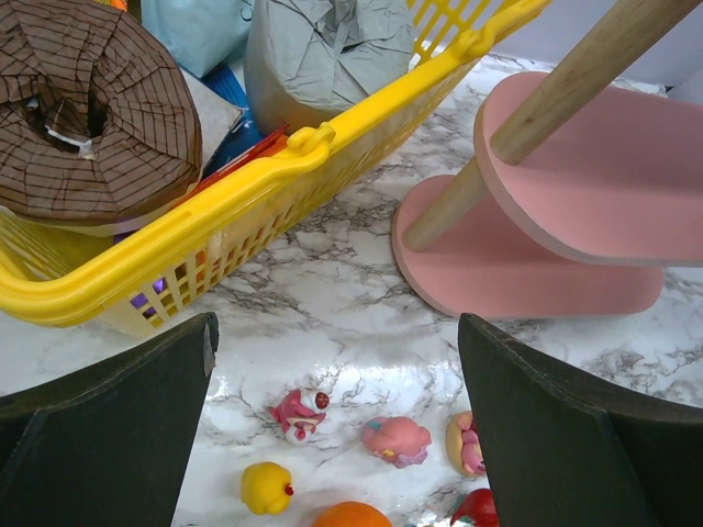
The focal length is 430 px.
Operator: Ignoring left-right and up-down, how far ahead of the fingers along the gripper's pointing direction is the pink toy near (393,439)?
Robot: 41 millimeters.
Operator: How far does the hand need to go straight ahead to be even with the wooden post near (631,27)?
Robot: 154 millimeters.
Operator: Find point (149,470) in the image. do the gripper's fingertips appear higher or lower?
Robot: Higher.
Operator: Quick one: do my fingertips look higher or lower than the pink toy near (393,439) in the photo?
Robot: Higher.
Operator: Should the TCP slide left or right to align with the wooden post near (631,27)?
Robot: Right.
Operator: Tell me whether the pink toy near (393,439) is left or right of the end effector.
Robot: Right.
